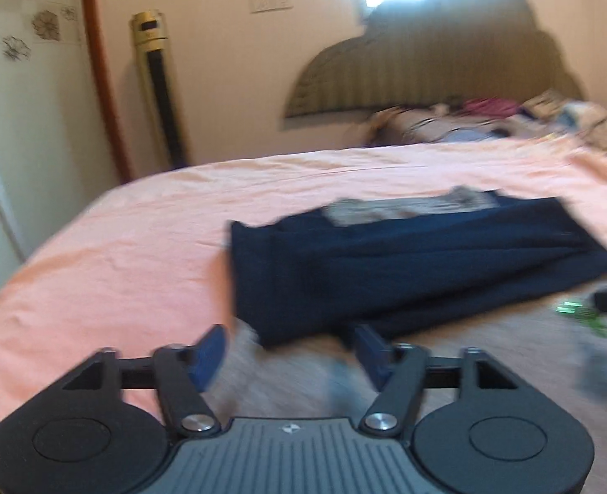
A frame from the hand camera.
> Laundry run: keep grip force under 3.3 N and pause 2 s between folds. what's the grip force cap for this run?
3.3 N
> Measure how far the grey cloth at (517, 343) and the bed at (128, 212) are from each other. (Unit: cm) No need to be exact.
About 51 centimetres
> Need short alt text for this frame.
Robot gripper facing folded clothing on a bed
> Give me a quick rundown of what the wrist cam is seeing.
A dark navy garment lies folded on a bed with a pink sheet, with grey fabric in front of it. A pile of mixed fabrics sits at the back near a curved headboard. The black gripper's two fingers are at the bottom of the frame.
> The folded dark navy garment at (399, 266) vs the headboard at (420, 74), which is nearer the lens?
The folded dark navy garment
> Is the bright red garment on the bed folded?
It's folded, but it's dark navy, not red.
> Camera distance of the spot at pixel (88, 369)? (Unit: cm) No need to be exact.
About 7 centimetres
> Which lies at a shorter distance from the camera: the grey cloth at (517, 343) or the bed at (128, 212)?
The grey cloth
